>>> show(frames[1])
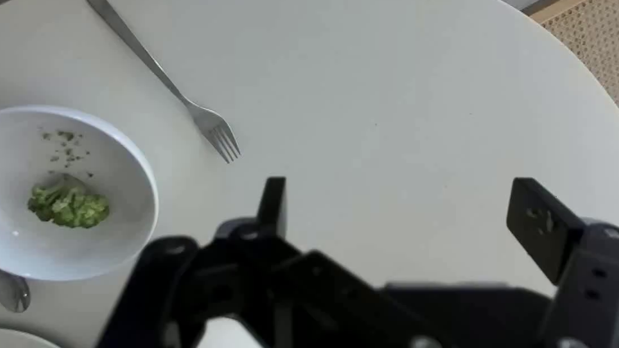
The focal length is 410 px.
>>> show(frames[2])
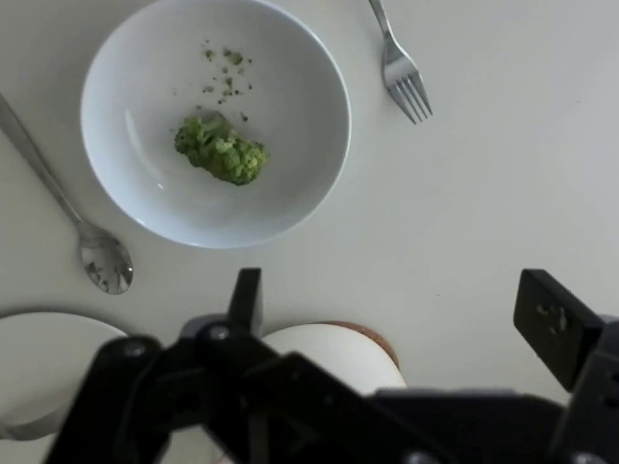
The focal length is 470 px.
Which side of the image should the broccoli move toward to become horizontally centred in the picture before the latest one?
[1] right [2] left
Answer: [1] right
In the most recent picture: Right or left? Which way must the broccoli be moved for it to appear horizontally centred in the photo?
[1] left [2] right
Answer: [2] right
